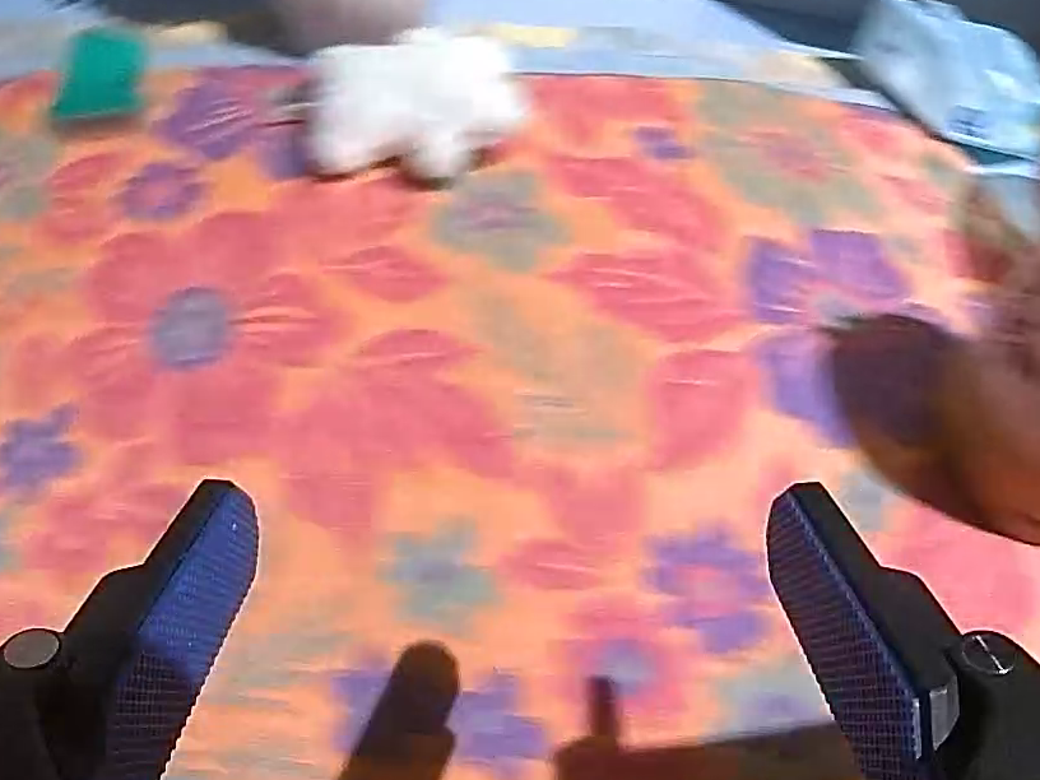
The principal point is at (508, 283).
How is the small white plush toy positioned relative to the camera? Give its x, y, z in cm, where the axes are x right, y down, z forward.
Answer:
(-3.7, -7.3, 31.0)
